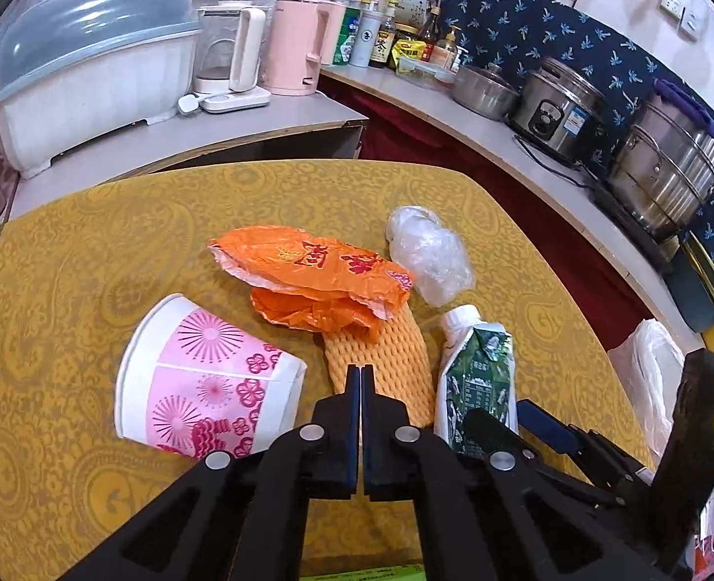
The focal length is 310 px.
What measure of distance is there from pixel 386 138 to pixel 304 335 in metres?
0.601

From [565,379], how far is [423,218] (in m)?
0.197

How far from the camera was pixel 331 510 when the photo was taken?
0.133m

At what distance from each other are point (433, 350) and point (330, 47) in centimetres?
62.7

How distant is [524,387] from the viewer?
21.0cm

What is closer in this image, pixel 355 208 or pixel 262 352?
pixel 262 352

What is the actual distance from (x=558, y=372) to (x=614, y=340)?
441 millimetres

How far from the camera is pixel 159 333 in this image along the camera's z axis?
0.417ft

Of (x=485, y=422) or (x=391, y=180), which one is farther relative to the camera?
(x=391, y=180)

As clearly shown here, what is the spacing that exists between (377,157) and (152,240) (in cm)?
62.4

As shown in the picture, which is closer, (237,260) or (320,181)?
(237,260)

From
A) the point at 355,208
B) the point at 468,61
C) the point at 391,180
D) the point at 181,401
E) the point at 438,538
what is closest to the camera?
the point at 438,538

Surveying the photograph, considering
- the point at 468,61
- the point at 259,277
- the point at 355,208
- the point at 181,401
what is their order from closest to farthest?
the point at 181,401 → the point at 259,277 → the point at 355,208 → the point at 468,61

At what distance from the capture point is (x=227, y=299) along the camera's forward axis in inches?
7.85

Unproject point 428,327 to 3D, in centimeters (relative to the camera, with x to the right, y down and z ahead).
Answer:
(5.4, 2.8, 22.5)

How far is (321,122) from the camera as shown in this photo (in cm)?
50.0

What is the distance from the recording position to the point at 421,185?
0.358m

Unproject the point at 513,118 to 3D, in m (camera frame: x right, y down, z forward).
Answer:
(0.427, -0.474, 0.655)

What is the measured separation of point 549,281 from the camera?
1.019ft

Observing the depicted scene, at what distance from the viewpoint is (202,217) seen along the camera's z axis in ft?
0.794

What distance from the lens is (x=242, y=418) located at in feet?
0.405

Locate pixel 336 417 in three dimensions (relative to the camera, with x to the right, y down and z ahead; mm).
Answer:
(-6, 39, 88)

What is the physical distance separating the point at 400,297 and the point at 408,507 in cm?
12.4
